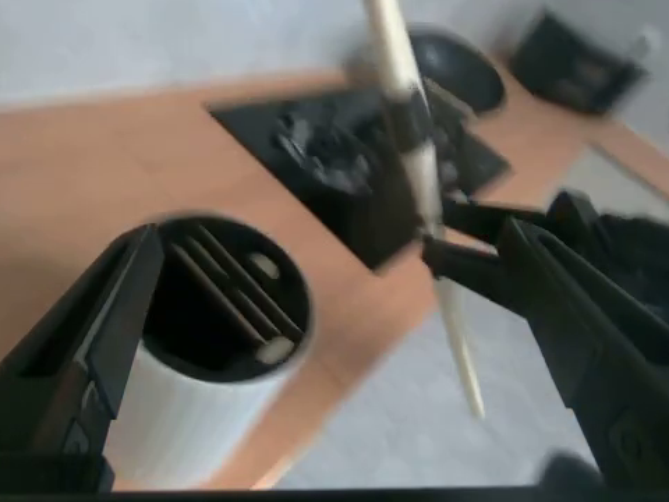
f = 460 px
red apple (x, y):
no red apple in this image
black cooktop pixel:
(340, 154)
